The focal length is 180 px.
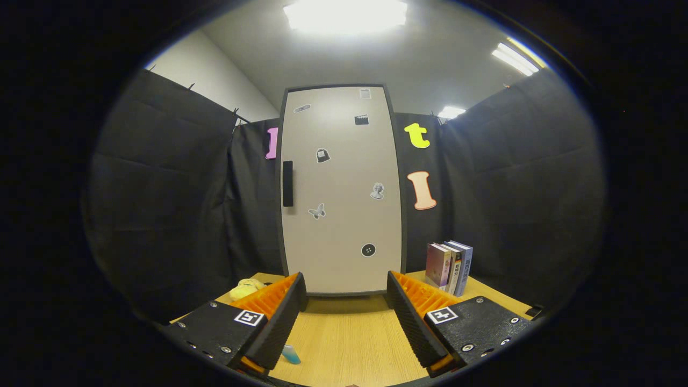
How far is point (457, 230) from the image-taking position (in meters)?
1.061

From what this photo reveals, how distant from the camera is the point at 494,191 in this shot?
77.5 cm

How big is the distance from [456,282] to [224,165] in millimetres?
1645

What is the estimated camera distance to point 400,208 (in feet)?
1.570

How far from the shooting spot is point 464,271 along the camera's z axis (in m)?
0.472

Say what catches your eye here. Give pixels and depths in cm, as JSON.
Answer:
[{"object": "cabinet", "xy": [342, 187], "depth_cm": 47.9}, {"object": "dark vertical handle", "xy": [288, 183], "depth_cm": 46.4}]

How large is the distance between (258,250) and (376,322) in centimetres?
99.5

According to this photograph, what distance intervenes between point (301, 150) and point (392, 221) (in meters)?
0.347

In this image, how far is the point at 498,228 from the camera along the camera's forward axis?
73.3 cm

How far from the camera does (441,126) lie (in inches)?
47.98

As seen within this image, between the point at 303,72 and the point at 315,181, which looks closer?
the point at 315,181

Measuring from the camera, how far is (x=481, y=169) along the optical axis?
0.866 m

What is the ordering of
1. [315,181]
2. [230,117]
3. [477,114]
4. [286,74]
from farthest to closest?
1. [286,74]
2. [230,117]
3. [477,114]
4. [315,181]

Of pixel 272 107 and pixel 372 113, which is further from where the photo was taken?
pixel 272 107

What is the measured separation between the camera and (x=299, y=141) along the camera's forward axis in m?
0.482

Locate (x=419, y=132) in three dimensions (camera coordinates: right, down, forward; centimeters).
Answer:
(61.4, -67.5, 133.3)

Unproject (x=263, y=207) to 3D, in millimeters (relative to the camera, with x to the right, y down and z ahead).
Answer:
(-604, 59, 1143)

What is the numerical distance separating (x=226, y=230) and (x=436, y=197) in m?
1.607
